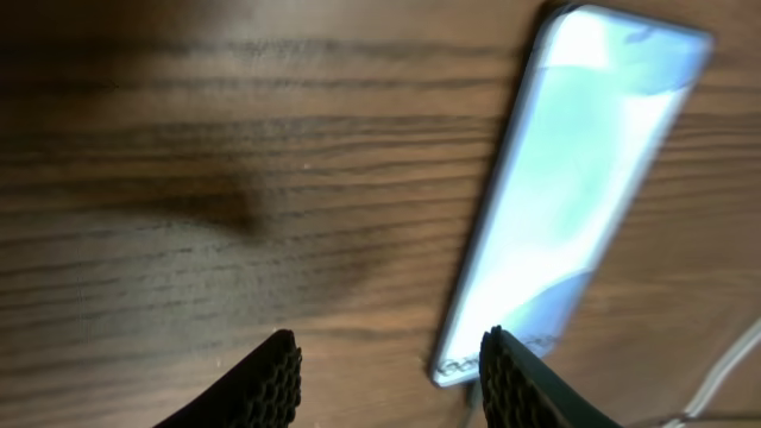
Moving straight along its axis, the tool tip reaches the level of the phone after 6 cm.
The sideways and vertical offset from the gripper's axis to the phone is 7 cm right and 6 cm up.
